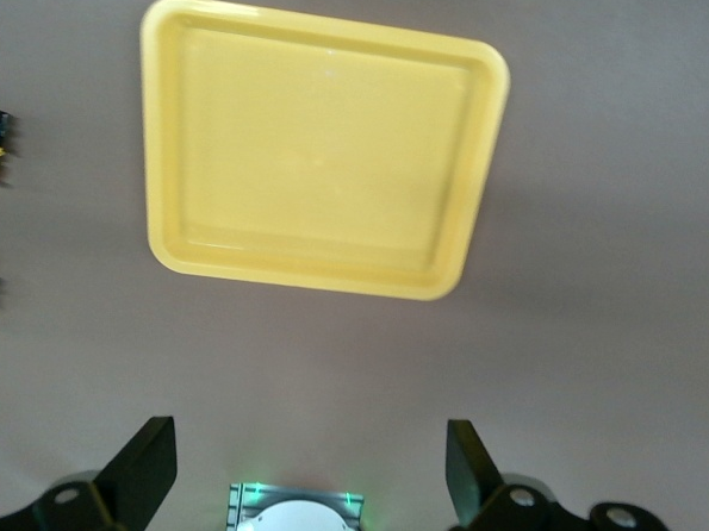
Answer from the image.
Operator: Am I right that point (654, 430) is closer to the camera than point (368, 38), or not?
Robot: Nope
Operator: Am I right that point (483, 149) is closer to the camera than point (231, 317), or not?
Robot: Yep
Operator: Am I right that point (14, 7) is closer to the camera than point (555, 470), or not?
Robot: Yep
Operator: For this image, determine the depth of point (489, 214). (in inches)
Robot: 19.9 in
